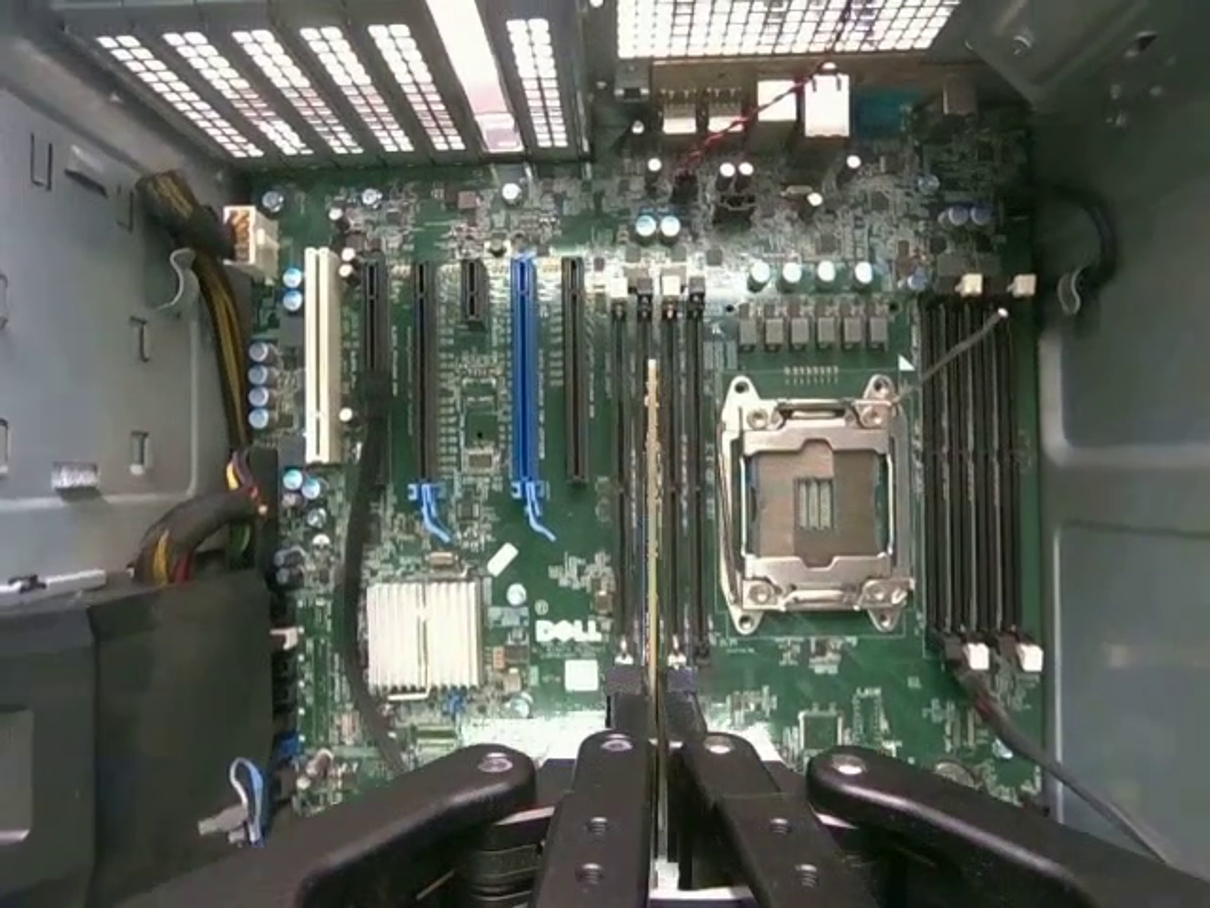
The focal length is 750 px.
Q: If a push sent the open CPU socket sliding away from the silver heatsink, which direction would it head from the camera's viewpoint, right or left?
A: right
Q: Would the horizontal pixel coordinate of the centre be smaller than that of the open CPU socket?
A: yes
